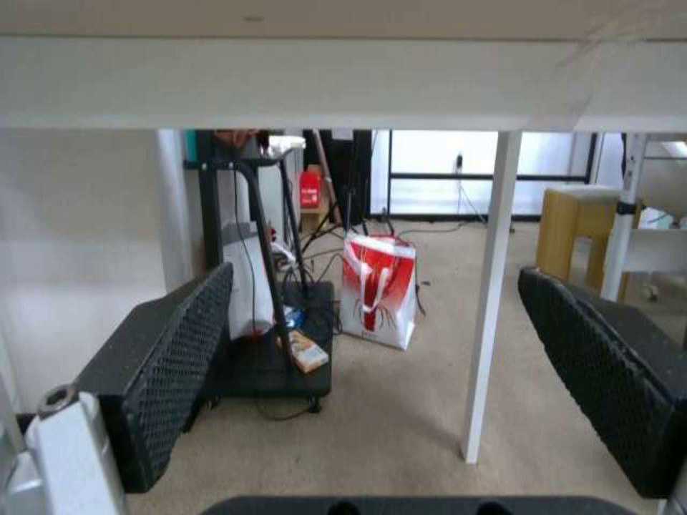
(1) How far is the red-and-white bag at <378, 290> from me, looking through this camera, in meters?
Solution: ~1.323 meters.
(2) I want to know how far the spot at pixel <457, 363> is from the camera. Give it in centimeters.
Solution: ~129.9 centimeters.
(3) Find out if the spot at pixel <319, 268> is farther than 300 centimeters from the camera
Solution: No.
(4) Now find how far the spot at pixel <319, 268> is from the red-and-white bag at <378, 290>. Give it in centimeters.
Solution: ~76.2 centimeters.
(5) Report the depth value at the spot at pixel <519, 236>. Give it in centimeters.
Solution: ~268.0 centimeters.
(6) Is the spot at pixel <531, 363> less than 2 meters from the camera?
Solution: Yes.
